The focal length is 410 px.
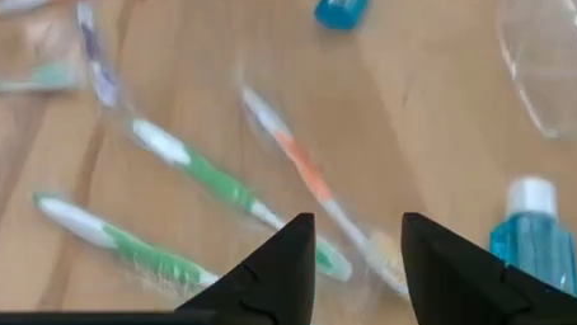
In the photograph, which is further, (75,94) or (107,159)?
(75,94)

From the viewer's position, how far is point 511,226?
0.575ft

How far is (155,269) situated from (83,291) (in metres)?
0.037

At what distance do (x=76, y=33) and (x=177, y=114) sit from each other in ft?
0.544

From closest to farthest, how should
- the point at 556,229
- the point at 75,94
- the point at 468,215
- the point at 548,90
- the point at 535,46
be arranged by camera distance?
the point at 556,229 < the point at 468,215 < the point at 548,90 < the point at 535,46 < the point at 75,94

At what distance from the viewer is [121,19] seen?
37.9 centimetres

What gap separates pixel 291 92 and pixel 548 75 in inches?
6.76

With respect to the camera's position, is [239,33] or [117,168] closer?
[117,168]

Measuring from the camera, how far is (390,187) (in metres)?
0.221

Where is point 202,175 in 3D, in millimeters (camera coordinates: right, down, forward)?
(-48, 8, 238)

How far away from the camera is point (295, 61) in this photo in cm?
30.5

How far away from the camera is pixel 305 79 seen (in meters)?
0.290

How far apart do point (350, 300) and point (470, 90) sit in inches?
6.33

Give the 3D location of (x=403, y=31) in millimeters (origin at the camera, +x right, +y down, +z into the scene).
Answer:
(89, -102, 311)

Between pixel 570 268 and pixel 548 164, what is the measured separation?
0.075 meters

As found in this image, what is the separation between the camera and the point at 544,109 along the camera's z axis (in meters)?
0.239

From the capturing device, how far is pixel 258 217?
219 millimetres

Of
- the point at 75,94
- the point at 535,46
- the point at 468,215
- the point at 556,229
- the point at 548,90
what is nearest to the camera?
the point at 556,229

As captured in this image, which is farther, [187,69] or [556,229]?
[187,69]

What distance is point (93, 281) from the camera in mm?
211

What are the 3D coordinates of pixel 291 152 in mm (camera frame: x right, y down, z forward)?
(2, -6, 240)

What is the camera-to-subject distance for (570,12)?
0.299 m

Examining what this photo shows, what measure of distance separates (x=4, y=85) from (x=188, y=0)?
6.53 inches
